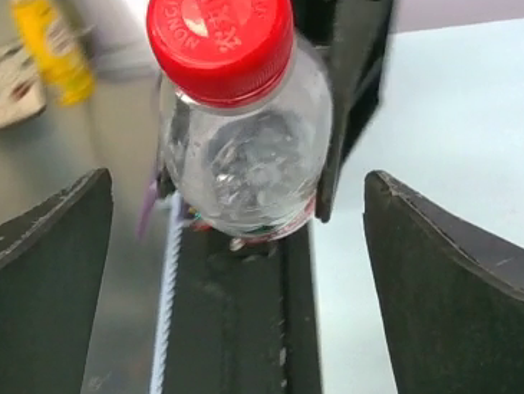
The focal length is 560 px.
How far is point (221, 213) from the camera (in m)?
0.180
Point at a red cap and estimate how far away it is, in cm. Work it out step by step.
Pixel: (221, 10)
Endpoints: (147, 29), (292, 29)
Size in the image = 292 − 147 = 145 px
Real size ≈ 2.9 cm
Depth = focal length × real size / size in the image = 560 × 2.9 / 145 = 11.2 cm
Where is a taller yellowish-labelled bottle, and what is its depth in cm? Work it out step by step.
Pixel: (45, 35)
Endpoints: (23, 45), (63, 22)
Size in the image = √((63 − 23)² + (45 − 22)²) = 46 px
Real size ≈ 6.2 cm
Depth = focal length × real size / size in the image = 560 × 6.2 / 46 = 75.5 cm
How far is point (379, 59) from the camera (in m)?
0.208
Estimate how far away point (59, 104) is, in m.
0.861
